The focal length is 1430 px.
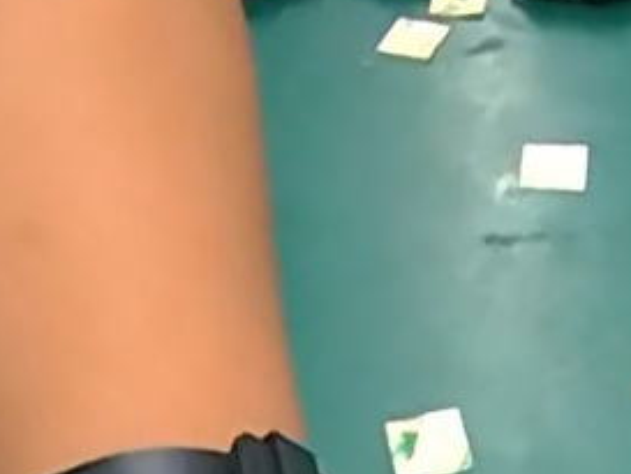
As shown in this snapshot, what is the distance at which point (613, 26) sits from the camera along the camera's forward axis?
382 mm

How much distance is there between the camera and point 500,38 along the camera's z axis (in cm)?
38.1

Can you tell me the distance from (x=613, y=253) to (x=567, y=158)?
3.1cm

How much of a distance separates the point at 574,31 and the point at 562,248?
0.082 meters

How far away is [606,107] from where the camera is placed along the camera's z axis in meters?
0.358

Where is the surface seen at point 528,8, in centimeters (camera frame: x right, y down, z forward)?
(5.8, -6.3, 38.6)

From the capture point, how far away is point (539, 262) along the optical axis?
322 mm

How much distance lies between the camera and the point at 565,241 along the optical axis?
1.068 feet

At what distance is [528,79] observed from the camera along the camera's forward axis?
0.368m

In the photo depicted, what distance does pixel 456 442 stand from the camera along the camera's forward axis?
0.284m

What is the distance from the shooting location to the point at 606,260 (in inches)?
12.53

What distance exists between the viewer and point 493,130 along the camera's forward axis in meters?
0.354

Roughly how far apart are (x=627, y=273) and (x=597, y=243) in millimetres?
12

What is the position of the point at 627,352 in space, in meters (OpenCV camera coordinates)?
(0.066, 0.024, 0.298)

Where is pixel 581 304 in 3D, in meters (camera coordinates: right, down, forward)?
(0.059, 0.015, 0.311)
